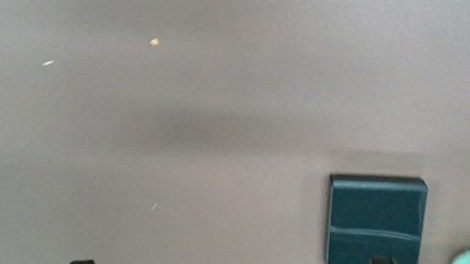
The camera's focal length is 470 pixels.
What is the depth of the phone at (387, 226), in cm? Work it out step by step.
True size ≈ 7.2 cm
Endpoints: (326, 225), (422, 228)
Apparent size = √((422 - 326)² + (228 - 225)²) = 96 px
Distance = focal length × true size / apparent size = 470 × 7.2 / 96 = 35.2 cm
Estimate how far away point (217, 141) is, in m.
0.34
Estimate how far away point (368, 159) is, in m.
0.34
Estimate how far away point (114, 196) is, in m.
0.36
